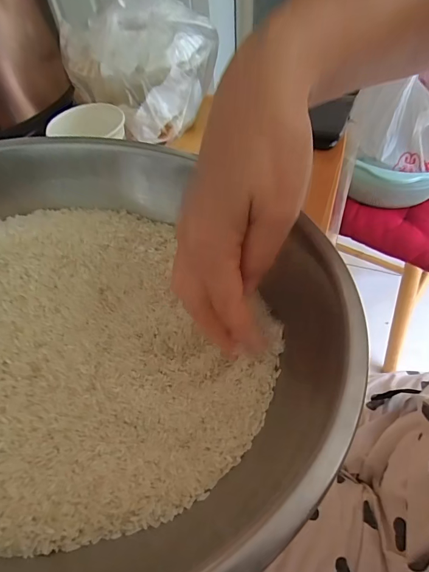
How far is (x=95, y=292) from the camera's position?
0.252m

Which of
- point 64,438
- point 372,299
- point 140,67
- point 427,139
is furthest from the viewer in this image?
point 372,299

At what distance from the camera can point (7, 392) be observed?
0.204m

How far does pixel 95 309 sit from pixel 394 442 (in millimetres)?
317

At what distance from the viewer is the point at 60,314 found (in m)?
0.237

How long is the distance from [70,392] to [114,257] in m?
0.099

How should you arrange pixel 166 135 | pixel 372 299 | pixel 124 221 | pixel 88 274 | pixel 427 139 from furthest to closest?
1. pixel 372 299
2. pixel 427 139
3. pixel 166 135
4. pixel 124 221
5. pixel 88 274

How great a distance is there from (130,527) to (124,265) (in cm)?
16.8

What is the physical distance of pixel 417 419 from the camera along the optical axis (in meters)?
0.336

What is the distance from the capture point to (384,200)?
2.684ft

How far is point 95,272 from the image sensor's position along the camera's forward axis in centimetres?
25.6

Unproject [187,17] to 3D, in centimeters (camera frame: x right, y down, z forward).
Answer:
(-3.1, -30.1, 44.6)

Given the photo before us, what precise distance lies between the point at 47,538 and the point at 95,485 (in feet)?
0.103

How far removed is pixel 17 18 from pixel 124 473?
499 millimetres

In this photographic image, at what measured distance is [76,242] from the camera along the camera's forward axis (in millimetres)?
257

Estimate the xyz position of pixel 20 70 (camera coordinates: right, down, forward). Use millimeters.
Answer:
(-230, -251, 456)

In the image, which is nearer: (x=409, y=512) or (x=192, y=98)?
(x=409, y=512)

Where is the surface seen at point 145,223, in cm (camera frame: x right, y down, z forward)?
(-5.6, -4.8, 29.4)

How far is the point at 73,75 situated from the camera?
443 mm

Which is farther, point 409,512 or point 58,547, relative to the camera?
point 409,512

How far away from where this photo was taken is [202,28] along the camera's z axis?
1.480 feet

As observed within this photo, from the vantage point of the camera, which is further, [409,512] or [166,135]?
[166,135]

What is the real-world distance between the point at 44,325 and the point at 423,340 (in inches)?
54.72
